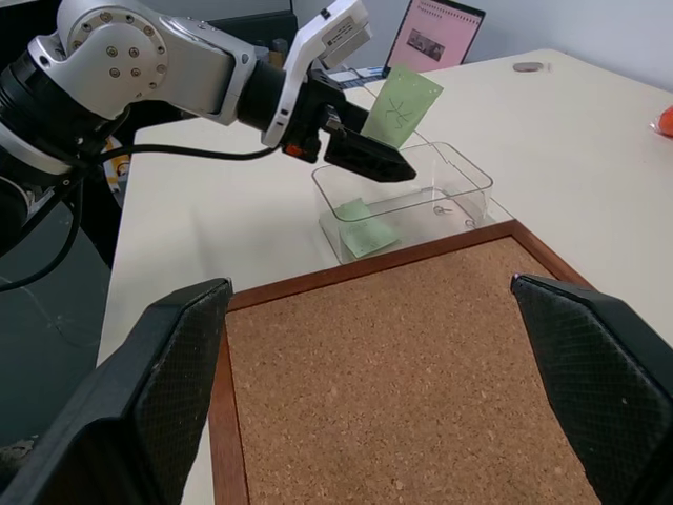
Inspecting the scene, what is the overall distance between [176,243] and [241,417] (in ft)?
0.746

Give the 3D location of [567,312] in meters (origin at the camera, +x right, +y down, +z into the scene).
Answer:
(0.046, 0.012, 0.079)

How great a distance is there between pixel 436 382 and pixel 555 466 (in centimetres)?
7.5

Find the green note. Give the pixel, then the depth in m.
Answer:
(401, 104), 0.321 m

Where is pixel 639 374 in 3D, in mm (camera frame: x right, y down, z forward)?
(47, 18, 60)

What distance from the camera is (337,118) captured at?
0.983ft

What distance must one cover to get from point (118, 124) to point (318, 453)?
254mm

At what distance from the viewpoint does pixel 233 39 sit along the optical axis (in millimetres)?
292

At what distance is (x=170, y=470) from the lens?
0.216 ft

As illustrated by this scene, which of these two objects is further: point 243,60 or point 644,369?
point 243,60

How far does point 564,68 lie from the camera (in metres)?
0.703

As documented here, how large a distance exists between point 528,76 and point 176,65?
2.077 feet

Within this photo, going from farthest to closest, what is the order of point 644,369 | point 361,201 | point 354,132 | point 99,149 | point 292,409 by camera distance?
1. point 361,201
2. point 354,132
3. point 99,149
4. point 292,409
5. point 644,369

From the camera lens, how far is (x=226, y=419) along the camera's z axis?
0.256 meters

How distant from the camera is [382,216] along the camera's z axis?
375mm

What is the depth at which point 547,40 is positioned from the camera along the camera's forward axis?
0.799 meters

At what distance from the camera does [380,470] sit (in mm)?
222

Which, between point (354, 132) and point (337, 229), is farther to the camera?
point (337, 229)
